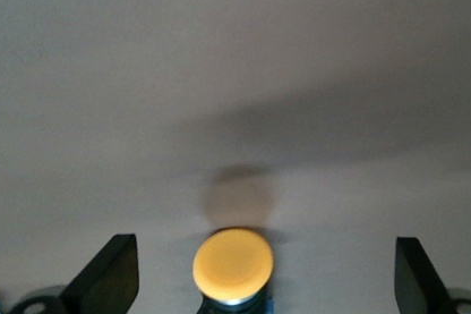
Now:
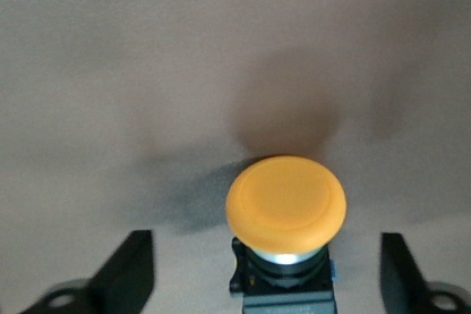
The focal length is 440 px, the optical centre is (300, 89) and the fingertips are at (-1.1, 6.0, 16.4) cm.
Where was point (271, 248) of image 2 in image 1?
[222, 295]
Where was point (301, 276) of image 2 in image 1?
[243, 312]
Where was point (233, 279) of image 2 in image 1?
[199, 312]
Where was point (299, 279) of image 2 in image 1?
out of view
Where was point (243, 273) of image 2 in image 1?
[206, 308]
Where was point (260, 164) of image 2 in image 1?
[215, 237]
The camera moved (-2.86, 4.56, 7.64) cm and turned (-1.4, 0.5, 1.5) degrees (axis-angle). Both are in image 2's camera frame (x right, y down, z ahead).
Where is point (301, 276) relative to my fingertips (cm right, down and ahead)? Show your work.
Match in image 1: (243, 312)
Lens distortion: small
Without the rotation = (243, 312) rotated by (1.4, -0.5, -1.5) degrees = (245, 300)
Disparity in x = 245 - 301 = -56 px
Pixels from centre = 245 - 300 = -55 px
Depth = (focal length * move right - pixels from centre * move ahead) / disparity = (440 * (-2.86) - (-55) * 7.64) / (-56) = (-1258.4 - (-420.2)) / (-56) = -838.2 / (-56) = 15.0 cm
Right of the camera = (x - centre x) * depth / focal length = (301 - 300) * 15.0 / 440 = 0.0 cm
Down from the camera = (y - centre y) * depth / focal length = (276 - 89) * 15.0 / 440 = 6.4 cm
From the fingertips = (right, down, depth) - fingertips = (0.0, 6.4, 15.0) - (-1.1, 6.0, 16.4) = (1.1, 0.4, -1.4) cm
Between the fingers? yes
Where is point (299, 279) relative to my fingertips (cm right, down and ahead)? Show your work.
Match in image 1: out of view, so can't triangulate
Estimated depth: about 14.5 cm
Right of the camera = (x - centre x) * depth / focal length = (299 - 300) * 14.5 / 440 = 0.0 cm
Down from the camera = (y - centre y) * depth / focal length = (279 - 89) * 14.5 / 440 = 6.3 cm
From the fingertips = (right, down, depth) - fingertips = (0.0, 6.3, 14.5) - (-1.1, 6.0, 16.4) = (1.1, 0.3, -1.9) cm
Between the fingers? yes
